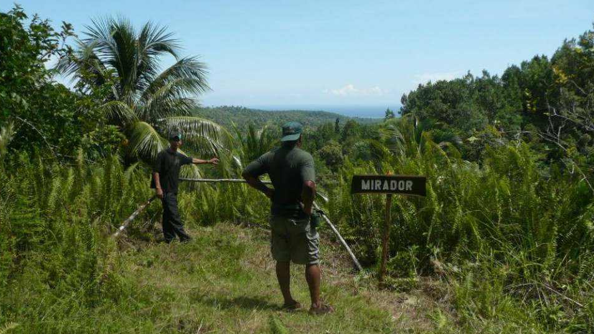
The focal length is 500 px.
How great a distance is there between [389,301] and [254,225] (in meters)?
3.55

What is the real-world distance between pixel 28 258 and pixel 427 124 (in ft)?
72.1

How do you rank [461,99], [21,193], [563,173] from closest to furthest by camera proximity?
[21,193], [563,173], [461,99]

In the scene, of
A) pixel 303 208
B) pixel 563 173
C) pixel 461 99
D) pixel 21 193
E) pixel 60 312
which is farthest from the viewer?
pixel 461 99

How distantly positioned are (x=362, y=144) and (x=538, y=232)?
19.3 metres

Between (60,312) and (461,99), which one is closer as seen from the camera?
(60,312)

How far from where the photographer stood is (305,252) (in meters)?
4.71

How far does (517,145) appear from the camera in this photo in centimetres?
686

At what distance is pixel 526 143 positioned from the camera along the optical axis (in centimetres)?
673

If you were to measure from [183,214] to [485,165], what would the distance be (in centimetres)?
491

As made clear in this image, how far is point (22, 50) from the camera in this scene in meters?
6.70

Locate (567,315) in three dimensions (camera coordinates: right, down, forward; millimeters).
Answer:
(2652, 1451, 4889)

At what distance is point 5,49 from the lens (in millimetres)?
6094

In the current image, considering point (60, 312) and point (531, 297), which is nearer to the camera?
point (60, 312)

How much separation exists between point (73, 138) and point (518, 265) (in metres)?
6.45

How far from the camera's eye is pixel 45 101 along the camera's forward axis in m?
6.89

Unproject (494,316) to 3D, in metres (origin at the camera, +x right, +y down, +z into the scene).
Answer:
(1.91, 1.45, 4.81)

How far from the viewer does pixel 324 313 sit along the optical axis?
4.75 m

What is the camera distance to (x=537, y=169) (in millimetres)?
6868

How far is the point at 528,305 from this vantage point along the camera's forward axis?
5.12m

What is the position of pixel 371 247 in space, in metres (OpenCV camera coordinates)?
(1.07, 1.16, 7.18)

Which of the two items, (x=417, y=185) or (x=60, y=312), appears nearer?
(x=60, y=312)

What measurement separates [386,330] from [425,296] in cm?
132
